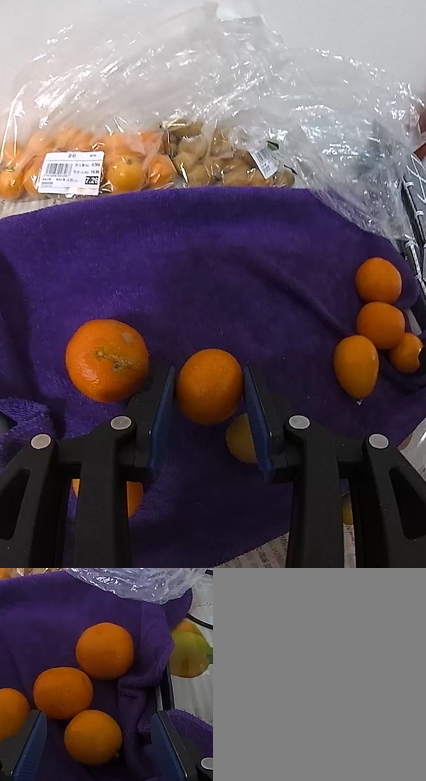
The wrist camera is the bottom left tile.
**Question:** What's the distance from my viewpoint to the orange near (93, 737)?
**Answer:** ~133 millimetres

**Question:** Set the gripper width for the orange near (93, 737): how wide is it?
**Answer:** ~33 millimetres

